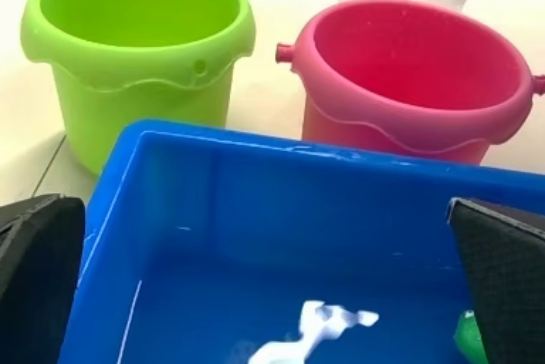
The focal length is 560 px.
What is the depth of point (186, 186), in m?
0.232
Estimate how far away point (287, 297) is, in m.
0.249
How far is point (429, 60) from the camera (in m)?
0.312
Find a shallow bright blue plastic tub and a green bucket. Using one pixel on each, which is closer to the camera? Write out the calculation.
Shallow bright blue plastic tub: at (216, 229), depth ~ 24.3 cm
Green bucket: at (144, 37), depth ~ 34.0 cm
Compare the depths: 24.3 < 34.0
Closer to the camera: shallow bright blue plastic tub
